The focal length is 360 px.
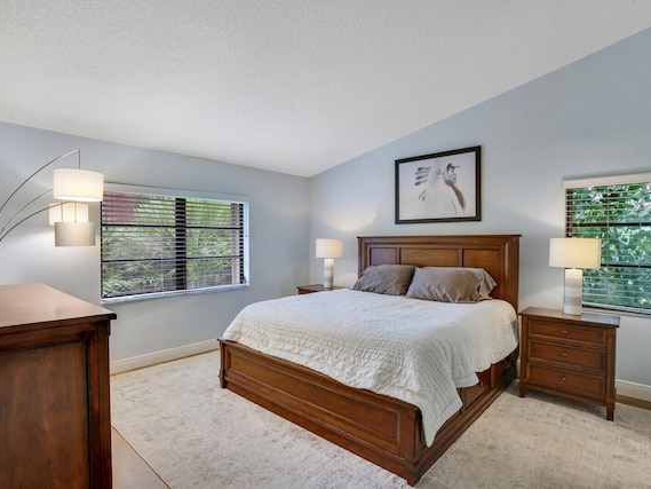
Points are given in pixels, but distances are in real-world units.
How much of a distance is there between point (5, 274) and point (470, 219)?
4.37 m

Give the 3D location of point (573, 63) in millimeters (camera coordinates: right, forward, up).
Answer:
(2231, 3194, 1622)

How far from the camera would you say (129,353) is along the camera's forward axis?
12.0ft

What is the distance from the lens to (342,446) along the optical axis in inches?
90.6

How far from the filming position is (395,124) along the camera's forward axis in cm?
405

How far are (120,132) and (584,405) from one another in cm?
469

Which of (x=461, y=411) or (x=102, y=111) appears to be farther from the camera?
(x=102, y=111)

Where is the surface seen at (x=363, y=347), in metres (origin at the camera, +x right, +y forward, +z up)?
(0.24, 2.25, -0.65)

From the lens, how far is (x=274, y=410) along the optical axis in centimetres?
276

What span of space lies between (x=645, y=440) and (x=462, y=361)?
136 cm

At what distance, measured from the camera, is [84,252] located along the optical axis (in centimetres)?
339

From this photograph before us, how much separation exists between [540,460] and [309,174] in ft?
14.0

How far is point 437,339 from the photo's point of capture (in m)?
2.17

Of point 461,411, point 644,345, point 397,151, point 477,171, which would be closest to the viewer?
point 461,411

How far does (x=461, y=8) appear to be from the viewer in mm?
2384

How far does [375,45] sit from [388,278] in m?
2.23

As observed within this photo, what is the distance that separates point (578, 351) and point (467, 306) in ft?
2.86

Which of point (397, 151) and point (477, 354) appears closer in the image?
point (477, 354)

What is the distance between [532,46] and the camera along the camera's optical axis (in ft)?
9.49

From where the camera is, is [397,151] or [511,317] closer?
[511,317]

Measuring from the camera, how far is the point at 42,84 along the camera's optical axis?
256 cm

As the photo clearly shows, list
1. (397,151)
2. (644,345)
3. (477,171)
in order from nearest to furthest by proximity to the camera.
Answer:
(644,345) → (477,171) → (397,151)

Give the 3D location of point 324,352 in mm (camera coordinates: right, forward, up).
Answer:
(-7, 2428, -732)
